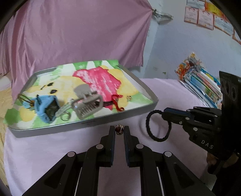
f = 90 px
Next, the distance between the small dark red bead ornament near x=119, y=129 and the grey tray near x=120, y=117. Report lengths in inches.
2.4 inches.
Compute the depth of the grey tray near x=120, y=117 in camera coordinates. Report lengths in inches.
7.1 inches.
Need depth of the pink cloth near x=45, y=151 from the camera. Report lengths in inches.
4.2 inches.
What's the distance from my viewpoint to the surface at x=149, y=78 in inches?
54.9 inches.
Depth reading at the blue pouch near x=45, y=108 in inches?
4.9 inches.
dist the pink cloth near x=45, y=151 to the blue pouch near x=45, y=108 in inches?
2.9 inches.
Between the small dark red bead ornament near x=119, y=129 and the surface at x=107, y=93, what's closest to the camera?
The small dark red bead ornament near x=119, y=129.
